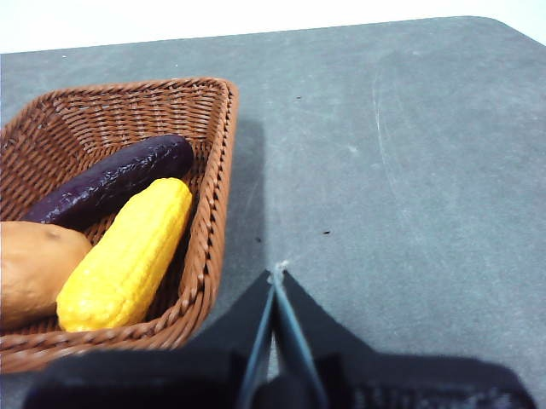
Is the brown potato seen at column 30, row 271 nearer to the point the photo was taken from than the spot at column 362, row 65? Write 1 for yes and 0 for no.
1

Is the separation between the dark purple eggplant seen at column 112, row 181 and the camera under 40 cm? Write 1 for yes and 0 for no.
1

Using depth, how far is the brown potato seen at column 30, row 271 from the spot at column 384, row 210?
24.4 cm

Report the point-to-point distance between the yellow corn cob seen at column 129, row 254 and the dark purple eggplant seen at column 112, row 181.
9.4 cm

distance camera the yellow corn cob seen at column 129, row 254
21.7 cm

How much distance separates the camera from the spot at column 507, row 319?
23.3 cm

The spot at column 362, row 65 and the spot at column 196, row 325: distance?
47.1 cm

